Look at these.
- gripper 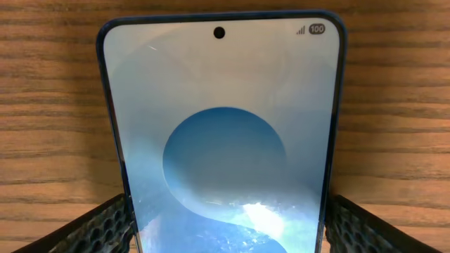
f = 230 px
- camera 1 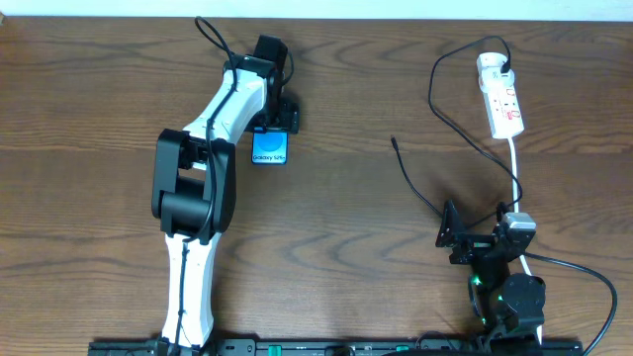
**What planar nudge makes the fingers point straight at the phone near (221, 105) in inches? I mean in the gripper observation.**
0.0 inches to the left, 1.8 inches up

